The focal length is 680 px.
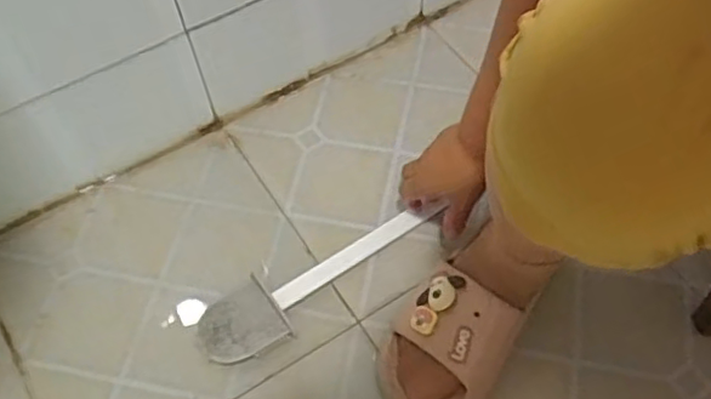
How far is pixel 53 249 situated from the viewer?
0.708 m

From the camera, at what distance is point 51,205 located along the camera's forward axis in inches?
29.15

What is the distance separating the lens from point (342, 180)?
2.483 feet

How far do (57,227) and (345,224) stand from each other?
0.303m

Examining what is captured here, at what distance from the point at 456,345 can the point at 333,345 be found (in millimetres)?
131

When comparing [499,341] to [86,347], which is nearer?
[499,341]

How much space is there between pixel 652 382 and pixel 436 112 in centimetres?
36.8

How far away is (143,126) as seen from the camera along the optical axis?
0.746 m

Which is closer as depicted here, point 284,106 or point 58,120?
point 58,120

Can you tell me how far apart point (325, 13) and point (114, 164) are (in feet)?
0.956

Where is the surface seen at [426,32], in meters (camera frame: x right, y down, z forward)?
(0.090, -0.213, 0.867)

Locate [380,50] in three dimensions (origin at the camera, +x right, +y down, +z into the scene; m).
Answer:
(0.031, -0.188, 0.857)

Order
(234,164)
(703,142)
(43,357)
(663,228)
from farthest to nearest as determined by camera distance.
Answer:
(234,164) > (43,357) > (663,228) > (703,142)

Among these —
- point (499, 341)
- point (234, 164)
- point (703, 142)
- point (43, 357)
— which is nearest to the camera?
point (703, 142)

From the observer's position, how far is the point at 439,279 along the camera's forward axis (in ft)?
1.992

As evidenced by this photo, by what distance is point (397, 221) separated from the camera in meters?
0.717

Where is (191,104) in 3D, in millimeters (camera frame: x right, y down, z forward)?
(-184, -106, 764)

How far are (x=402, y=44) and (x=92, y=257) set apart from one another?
17.56 inches

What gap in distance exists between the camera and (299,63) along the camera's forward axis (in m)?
0.814

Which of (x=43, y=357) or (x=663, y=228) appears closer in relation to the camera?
(x=663, y=228)

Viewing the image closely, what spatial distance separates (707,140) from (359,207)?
1.698 ft

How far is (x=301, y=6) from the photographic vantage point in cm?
75.1

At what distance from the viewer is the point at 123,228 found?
2.368 ft
